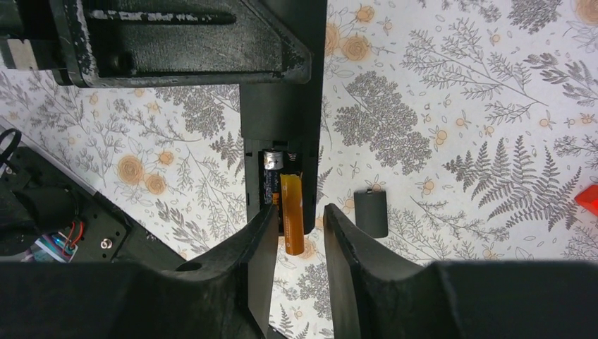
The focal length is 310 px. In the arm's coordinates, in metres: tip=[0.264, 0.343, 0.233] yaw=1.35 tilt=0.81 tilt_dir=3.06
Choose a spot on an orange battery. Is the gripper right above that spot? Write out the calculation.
Orange battery: pixel (289, 179)
Where the gripper would land: (301, 208)
Offset right in the image ≈ -0.005 m
Offset up in the image ≈ 0.015 m
Image right, in the arm's axes = (cos(yaw), sin(yaw)) = (cos(1.35), sin(1.35)) = (0.219, 0.976)
Image up, in the arm's axes = (-sin(yaw), cos(yaw)) = (-0.976, 0.219)
Move = offset right · image right + offset up · image up = -0.005 · (0.219, 0.976) + 0.015 · (-0.976, 0.219) = (-0.016, -0.002) m
New position = tip + move = (0.264, 0.343) + (-0.016, -0.002) = (0.248, 0.341) m
Length of the move = √((-0.016)² + (-0.002)²) = 0.016 m
Lined up (within 0.02 m)? 0.016 < 0.02, so yes
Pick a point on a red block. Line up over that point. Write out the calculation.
Red block: pixel (584, 200)
Where the gripper would land: (301, 208)
Offset right in the image ≈ 0.281 m
Offset up in the image ≈ -0.027 m (measured parallel to the ground, though from here the point appears above the landing spot)
Image right, in the arm's axes = (cos(yaw), sin(yaw)) = (cos(1.35), sin(1.35)) = (0.219, 0.976)
Image up, in the arm's axes = (-sin(yaw), cos(yaw)) = (-0.976, 0.219)
Move = offset right · image right + offset up · image up = 0.281 · (0.219, 0.976) + (-0.027) · (-0.976, 0.219) = (0.088, 0.268) m
New position = tip + move = (0.264, 0.343) + (0.088, 0.268) = (0.352, 0.611) m
Length of the move = √(0.088² + 0.268²) = 0.282 m
Lined up to begin with (within 0.02 m)? 0.282 ≥ 0.02, so no
